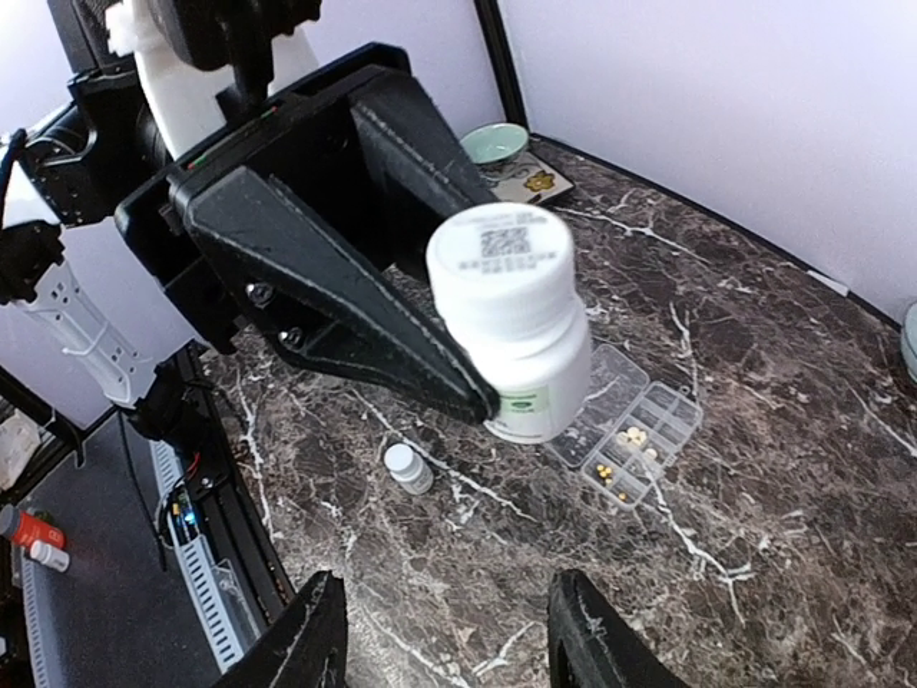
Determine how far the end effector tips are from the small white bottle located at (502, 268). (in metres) 0.067 m
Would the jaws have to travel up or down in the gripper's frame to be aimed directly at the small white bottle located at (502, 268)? up
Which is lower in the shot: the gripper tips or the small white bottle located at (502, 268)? the gripper tips
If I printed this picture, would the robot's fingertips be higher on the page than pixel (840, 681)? yes
